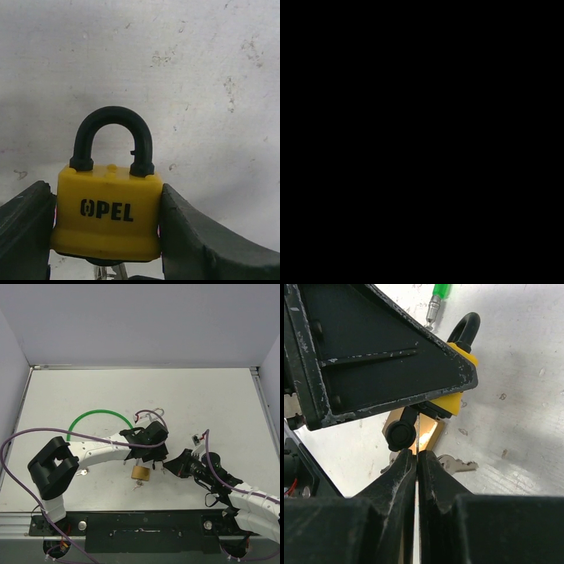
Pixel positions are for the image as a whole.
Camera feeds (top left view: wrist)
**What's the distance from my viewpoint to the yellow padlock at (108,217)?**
12.4 centimeters

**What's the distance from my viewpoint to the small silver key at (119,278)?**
15.5 centimeters

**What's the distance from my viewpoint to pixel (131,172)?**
13.2 centimeters

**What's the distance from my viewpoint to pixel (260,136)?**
27.3 centimeters

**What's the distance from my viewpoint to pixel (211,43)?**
21.2 centimeters

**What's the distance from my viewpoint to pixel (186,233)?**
8.9 centimeters

